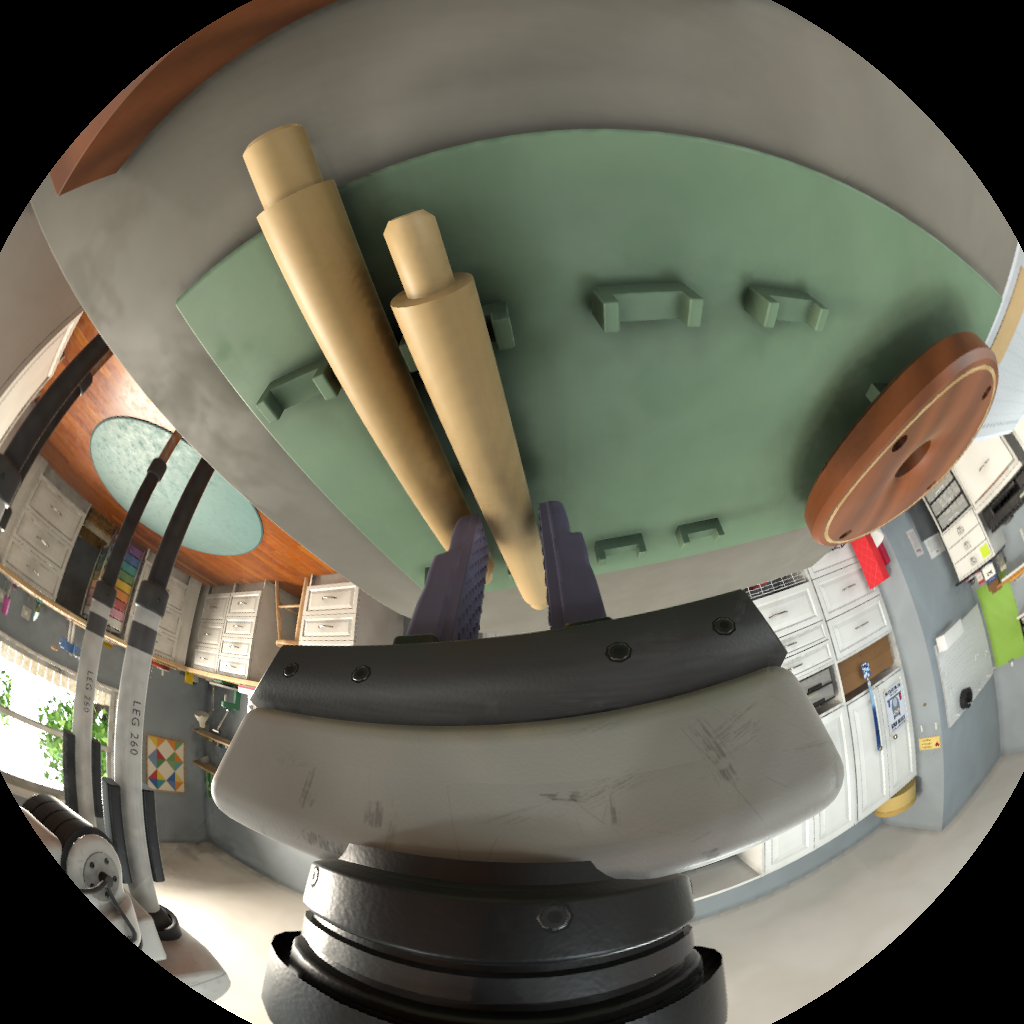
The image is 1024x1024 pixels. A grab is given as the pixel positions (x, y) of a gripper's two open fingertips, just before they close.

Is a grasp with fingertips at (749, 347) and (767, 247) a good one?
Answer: Yes

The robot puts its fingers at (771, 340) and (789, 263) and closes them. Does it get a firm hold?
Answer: Yes

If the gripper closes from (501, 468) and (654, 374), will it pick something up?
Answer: No

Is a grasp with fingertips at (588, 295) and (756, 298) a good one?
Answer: No

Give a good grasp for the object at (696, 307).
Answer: [[640, 344], [641, 251]]

